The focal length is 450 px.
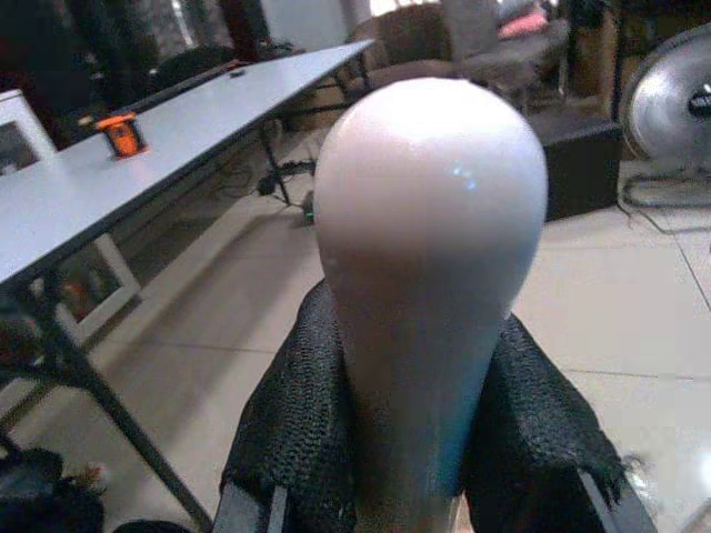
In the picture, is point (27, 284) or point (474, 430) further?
point (27, 284)

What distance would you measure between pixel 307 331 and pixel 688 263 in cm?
141.7

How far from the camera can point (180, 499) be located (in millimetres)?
761

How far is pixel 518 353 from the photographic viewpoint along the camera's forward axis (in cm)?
7.0

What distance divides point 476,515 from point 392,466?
0.02m

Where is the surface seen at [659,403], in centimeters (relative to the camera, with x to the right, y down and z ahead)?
(60.0, 27.5, 90.3)

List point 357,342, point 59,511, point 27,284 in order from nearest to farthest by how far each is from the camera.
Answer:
point 357,342 < point 27,284 < point 59,511

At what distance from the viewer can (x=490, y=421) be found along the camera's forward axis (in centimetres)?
6.5

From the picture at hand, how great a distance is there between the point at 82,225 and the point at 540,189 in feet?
2.40

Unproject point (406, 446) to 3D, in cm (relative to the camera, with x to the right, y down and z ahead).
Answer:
(0.7, 2.6, 6.4)

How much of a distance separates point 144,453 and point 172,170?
469 millimetres

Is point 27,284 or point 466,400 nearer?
point 466,400

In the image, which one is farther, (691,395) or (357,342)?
(691,395)

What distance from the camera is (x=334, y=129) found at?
0.07 meters

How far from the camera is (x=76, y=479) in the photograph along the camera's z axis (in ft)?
3.25

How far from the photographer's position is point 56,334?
1.857 ft

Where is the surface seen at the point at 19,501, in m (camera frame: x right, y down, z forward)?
(-0.640, 0.440, 0.847)

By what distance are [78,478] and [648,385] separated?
4.085 ft

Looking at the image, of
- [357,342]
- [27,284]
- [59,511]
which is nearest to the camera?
[357,342]

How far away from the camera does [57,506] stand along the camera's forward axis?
907 millimetres

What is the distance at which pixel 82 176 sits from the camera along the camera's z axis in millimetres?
923

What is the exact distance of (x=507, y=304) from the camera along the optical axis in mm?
59

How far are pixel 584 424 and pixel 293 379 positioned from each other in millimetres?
41
